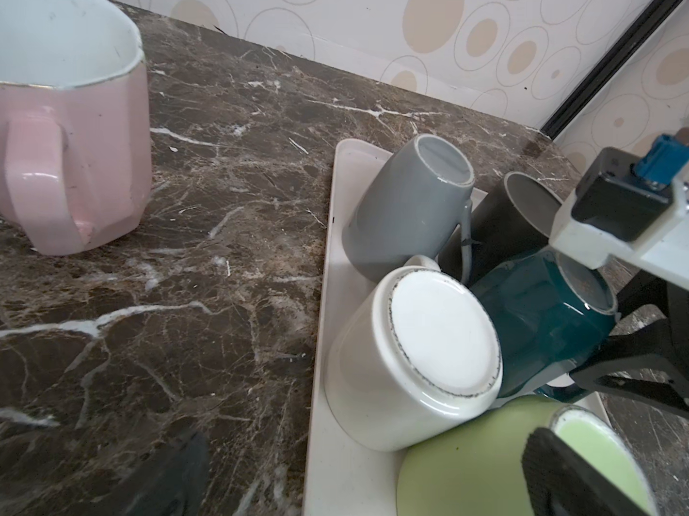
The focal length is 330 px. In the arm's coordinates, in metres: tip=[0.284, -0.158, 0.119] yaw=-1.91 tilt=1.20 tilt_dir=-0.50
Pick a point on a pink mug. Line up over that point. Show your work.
Pink mug: at (29, 123)
Where the gripper would land: (277, 502)
Offset right in the picture ≈ -0.131 m
Offset up in the picture ≈ 0.096 m
Picture right, in the arm's axes = (cos(yaw), sin(yaw)) = (cos(-1.91), sin(-1.91)) = (-0.333, -0.943)
Picture up, in the arm's axes = (-sin(yaw), cos(yaw)) = (0.943, -0.333)
Move = offset right · picture right + offset up · picture up = -0.131 · (-0.333, -0.943) + 0.096 · (0.943, -0.333) = (0.134, 0.092) m
Goal = tip + move = (0.284, -0.158) + (0.134, 0.092) = (0.418, -0.066) m
Length of the move = √(0.134² + 0.092²) = 0.163 m
Lined up before moving (within 0.02 m)? 0.163 ≥ 0.02, so no
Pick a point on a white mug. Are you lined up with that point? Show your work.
White mug: at (431, 335)
Where the gripper would land: (277, 502)
Offset right in the picture ≈ 0.051 m
Offset up in the picture ≈ 0.059 m
Picture right, in the arm's axes = (cos(yaw), sin(yaw)) = (cos(-1.91), sin(-1.91)) = (-0.333, -0.943)
Picture up, in the arm's axes = (-sin(yaw), cos(yaw)) = (0.943, -0.333)
Move = offset right · picture right + offset up · picture up = 0.051 · (-0.333, -0.943) + 0.059 · (0.943, -0.333) = (0.039, -0.068) m
Goal = tip + move = (0.284, -0.158) + (0.039, -0.068) = (0.323, -0.226) m
Length of the move = √(0.039² + (-0.068)²) = 0.078 m
Lined up (within 0.02 m)? 0.078 ≥ 0.02, so no
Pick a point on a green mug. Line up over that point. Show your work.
Green mug: at (466, 476)
Where the gripper would land: (277, 502)
Offset right in the picture ≈ 0.076 m
Offset up in the picture ≈ 0.006 m
Picture right, in the arm's axes = (cos(yaw), sin(yaw)) = (cos(-1.91), sin(-1.91)) = (-0.333, -0.943)
Picture up, in the arm's axes = (-sin(yaw), cos(yaw)) = (0.943, -0.333)
Move = offset right · picture right + offset up · picture up = 0.076 · (-0.333, -0.943) + 0.006 · (0.943, -0.333) = (-0.020, -0.074) m
Goal = tip + move = (0.284, -0.158) + (-0.020, -0.074) = (0.264, -0.232) m
Length of the move = √((-0.020)² + (-0.074)²) = 0.077 m
Lined up before moving (within 0.02 m)? 0.077 ≥ 0.02, so no
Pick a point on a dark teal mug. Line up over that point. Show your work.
Dark teal mug: at (536, 320)
Where the gripper would land: (277, 502)
Offset right in the picture ≈ 0.129 m
Offset up in the picture ≈ 0.084 m
Picture right, in the arm's axes = (cos(yaw), sin(yaw)) = (cos(-1.91), sin(-1.91)) = (-0.333, -0.943)
Picture up, in the arm's axes = (-sin(yaw), cos(yaw)) = (0.943, -0.333)
Move = offset right · picture right + offset up · picture up = 0.129 · (-0.333, -0.943) + 0.084 · (0.943, -0.333) = (0.036, -0.150) m
Goal = tip + move = (0.284, -0.158) + (0.036, -0.150) = (0.320, -0.308) m
Length of the move = √(0.036² + (-0.150)²) = 0.154 m
Lined up before moving (within 0.02 m)? 0.154 ≥ 0.02, so no
